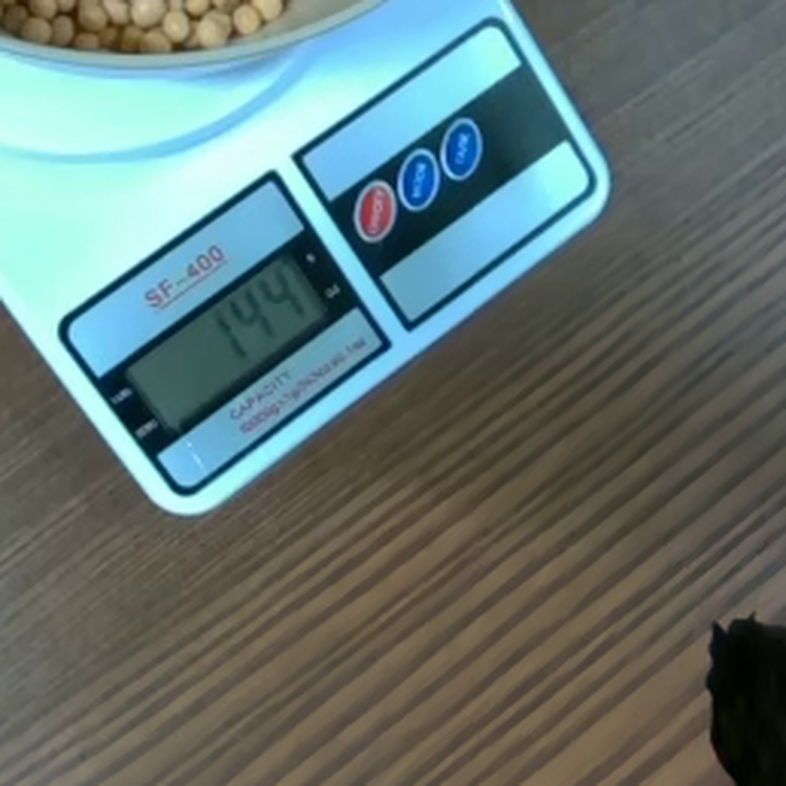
Question: What's the grasp width for the display? Answer in centimetres.
Answer: around 2 centimeters

Question: How long is the display please? Answer in centimetres.
Answer: around 5 centimeters

Question: Range to the white scale? Answer in centimetres.
Answer: around 25 centimeters

